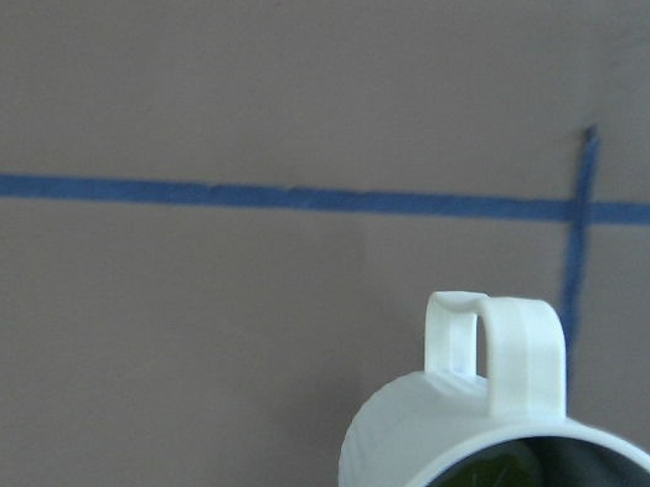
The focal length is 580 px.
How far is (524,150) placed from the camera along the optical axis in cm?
25.1

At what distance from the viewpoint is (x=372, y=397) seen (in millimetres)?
248

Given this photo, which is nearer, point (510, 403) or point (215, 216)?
point (510, 403)

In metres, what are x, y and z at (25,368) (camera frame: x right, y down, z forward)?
(-0.128, 0.053, 0.243)

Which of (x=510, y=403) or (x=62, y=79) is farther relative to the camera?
(x=62, y=79)

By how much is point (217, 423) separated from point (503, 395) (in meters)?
0.126

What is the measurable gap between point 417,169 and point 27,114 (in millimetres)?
165

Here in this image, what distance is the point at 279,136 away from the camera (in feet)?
0.803

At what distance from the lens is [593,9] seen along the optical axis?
0.815ft

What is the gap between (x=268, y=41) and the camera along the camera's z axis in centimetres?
24.2

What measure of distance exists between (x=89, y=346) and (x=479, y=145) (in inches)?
7.39

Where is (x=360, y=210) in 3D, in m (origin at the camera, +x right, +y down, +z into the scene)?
(0.015, -0.014, 0.249)

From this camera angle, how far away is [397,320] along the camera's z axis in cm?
25.1

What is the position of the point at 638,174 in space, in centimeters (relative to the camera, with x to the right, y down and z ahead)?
(13.7, -3.0, 25.5)

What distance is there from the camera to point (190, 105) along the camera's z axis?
0.242 meters

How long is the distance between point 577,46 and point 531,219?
7.7 centimetres

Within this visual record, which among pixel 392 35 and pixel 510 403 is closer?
pixel 510 403

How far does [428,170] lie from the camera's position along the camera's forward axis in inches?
9.81

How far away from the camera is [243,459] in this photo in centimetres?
25.1

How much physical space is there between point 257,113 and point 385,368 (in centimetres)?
12.3

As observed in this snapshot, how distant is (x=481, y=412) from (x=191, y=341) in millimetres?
124
